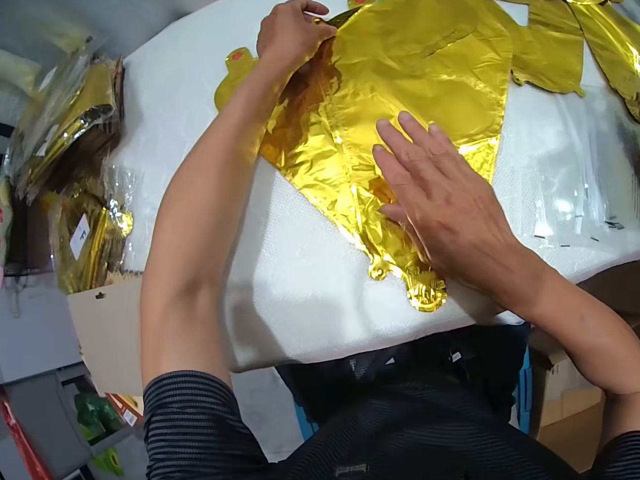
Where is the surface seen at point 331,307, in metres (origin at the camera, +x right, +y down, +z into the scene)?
(0.011, 0.072, 0.321)

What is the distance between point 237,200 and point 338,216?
0.11m

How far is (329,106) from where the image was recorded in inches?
13.40

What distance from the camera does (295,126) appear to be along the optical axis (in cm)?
36.6

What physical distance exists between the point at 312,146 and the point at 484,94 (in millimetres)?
216

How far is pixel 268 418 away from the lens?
1078 mm

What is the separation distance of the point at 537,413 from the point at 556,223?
0.54m

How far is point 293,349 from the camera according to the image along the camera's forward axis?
0.33 metres

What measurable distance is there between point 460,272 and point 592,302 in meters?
0.14

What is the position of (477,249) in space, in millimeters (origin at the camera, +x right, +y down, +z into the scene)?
(123, 6, 218)

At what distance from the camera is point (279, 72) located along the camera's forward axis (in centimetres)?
27.8

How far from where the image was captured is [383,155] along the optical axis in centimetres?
26.5

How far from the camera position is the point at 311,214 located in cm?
33.2

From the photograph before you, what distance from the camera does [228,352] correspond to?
0.34 metres

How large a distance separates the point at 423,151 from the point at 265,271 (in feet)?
0.68

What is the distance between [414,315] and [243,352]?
0.653ft

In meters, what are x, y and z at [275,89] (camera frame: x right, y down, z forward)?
(-0.050, -0.154, 0.283)

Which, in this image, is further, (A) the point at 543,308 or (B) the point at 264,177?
(B) the point at 264,177

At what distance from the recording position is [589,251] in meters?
0.26
